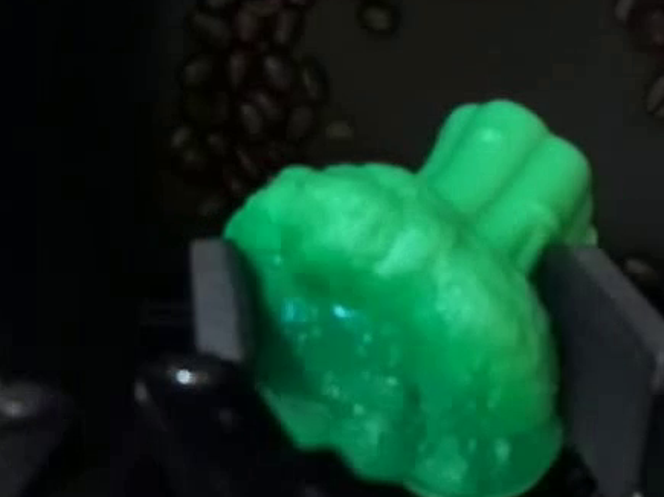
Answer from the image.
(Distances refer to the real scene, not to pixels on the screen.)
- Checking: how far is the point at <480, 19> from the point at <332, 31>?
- 0.035 m
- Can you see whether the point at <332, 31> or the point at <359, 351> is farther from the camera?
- the point at <332, 31>
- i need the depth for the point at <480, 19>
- 0.267 m
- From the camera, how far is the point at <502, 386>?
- 0.154 m
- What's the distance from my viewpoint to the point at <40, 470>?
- 0.105 m
